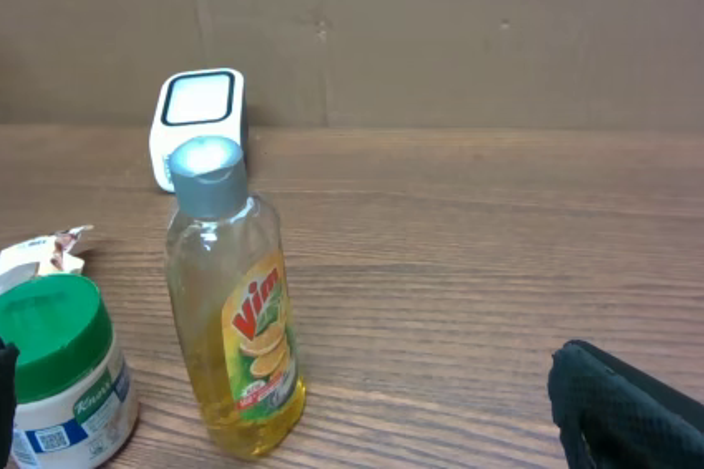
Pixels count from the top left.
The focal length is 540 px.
1. Looking at the image, how far left or right of the fingertips is the bottle at <231, 305>?
Left 0.028 meters.
2. The jar at <47, 317> left of the gripper?
Yes.
3. Distance the end effector must still advance to draw level with the jar at <47, 317>?
0.134 meters.
4. Tell me the distance from the camera to the bottle at <231, 305>.
0.230 meters.
